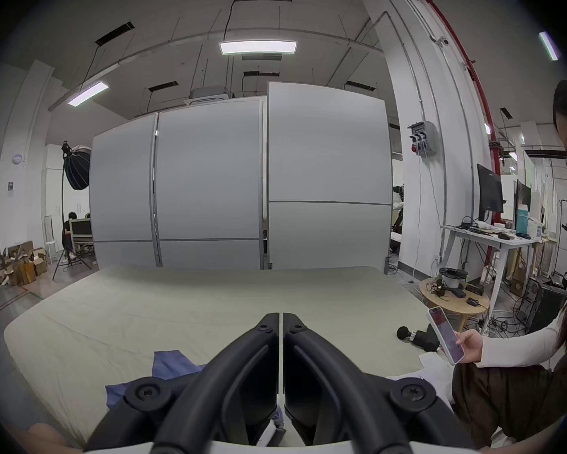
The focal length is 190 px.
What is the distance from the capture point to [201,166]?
1.447 metres

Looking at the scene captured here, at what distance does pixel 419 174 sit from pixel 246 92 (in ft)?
22.453

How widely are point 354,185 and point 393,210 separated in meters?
2.181

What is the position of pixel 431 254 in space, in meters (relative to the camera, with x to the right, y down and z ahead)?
(1.695, 0.290, 1.721)

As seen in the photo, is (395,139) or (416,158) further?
(395,139)

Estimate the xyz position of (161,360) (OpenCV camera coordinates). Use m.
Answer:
(-0.356, 0.383, 0.381)

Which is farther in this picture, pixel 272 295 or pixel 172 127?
pixel 172 127

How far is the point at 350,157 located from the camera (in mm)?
1539

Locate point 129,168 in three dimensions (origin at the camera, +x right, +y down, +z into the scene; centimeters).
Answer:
(-146.0, -58.6, 136.1)

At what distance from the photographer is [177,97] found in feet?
18.527

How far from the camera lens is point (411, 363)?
0.377 meters

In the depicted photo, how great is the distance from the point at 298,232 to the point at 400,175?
5.949 metres

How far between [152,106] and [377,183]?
888.2 centimetres

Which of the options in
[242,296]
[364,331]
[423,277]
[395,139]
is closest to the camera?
[364,331]

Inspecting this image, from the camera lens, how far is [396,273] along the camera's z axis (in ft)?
7.109

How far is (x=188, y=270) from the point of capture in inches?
43.47

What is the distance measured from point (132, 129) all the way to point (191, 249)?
1366mm

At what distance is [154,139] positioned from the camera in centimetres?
136.2

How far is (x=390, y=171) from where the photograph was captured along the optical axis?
62.84 inches

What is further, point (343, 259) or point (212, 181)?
point (343, 259)

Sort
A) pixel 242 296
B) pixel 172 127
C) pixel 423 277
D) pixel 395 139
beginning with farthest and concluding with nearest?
pixel 395 139 > pixel 423 277 > pixel 172 127 > pixel 242 296

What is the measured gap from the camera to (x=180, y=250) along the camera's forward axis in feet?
4.964

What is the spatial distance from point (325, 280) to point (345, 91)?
1.689 meters
